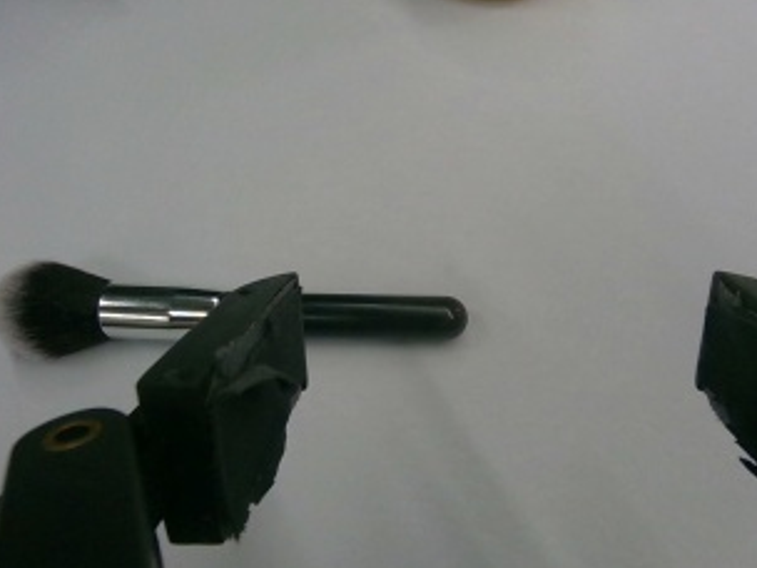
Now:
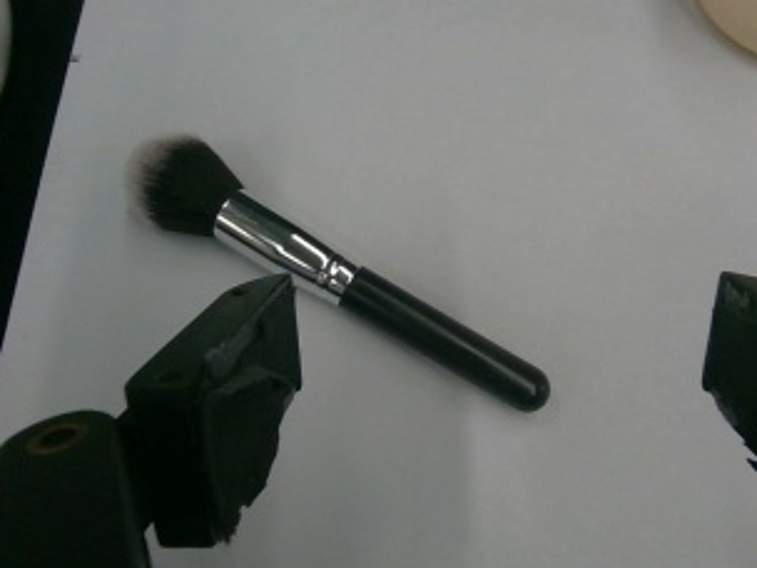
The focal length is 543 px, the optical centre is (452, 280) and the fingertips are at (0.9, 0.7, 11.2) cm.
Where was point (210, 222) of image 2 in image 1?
[95, 323]
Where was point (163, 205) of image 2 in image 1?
[41, 327]
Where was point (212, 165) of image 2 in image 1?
[72, 274]
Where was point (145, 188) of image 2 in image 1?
[15, 318]
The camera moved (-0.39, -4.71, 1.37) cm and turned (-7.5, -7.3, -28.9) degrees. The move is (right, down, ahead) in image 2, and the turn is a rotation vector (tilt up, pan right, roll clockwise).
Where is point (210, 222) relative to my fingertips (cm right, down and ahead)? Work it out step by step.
Same point in image 1: (95, 323)
Lens distortion: small
Without the rotation = (95, 323) rotated by (7.5, 7.3, 28.9) degrees = (218, 102)
Disparity in y = 102 − 222 = -120 px
Pixels from centre = 102 − 280 = -178 px
Depth = (focal length × move down − pixels from centre × move ahead) / disparity = (543 × (-4.71) − (-178) × 1.37) / (-120) = (-2557.53 − (-243.86)) / (-120) = -2313.67 / (-120) = 19.3 cm
Right of the camera = (x − centre x) × depth / focal length = (210 − 452) × 19.3 / 543 = -8.6 cm
Down from the camera = (y − centre y) × depth / focal length = (222 − 280) × 19.3 / 543 = -2.1 cm
Offset = (right, down, depth) − fingertips = (-8.6, -2.1, 19.3) − (0.9, 0.7, 11.2) = (-9.5, -2.8, 8.1) cm
Between the fingers? no
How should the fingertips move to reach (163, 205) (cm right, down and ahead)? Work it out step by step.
Same point in image 1: (41, 327)
Lens distortion: small
Without the rotation = (41, 327) rotated by (7.5, 7.3, 28.9) degrees = (174, 82)
Disparity in y = 82 − 205 = -123 px
Pixels from centre = 82 − 280 = -198 px
Depth = (focal length × move down − pixels from centre × move ahead) / disparity = (543 × (-4.71) − (-198) × 1.37) / (-123) = (-2557.53 − (-271.26)) / (-123) = -2286.27 / (-123) = 18.6 cm
Right of the camera = (x − centre x) × depth / focal length = (163 − 452) × 18.6 / 543 = -9.9 cm
Down from the camera = (y − centre y) × depth / focal length = (205 − 280) × 18.6 / 543 = -2.6 cm
Offset = (right, down, depth) − fingertips = (-9.9, -2.6, 18.6) − (0.9, 0.7, 11.2) = (-10.8, -3.3, 7.4) cm
Between the fingers? no
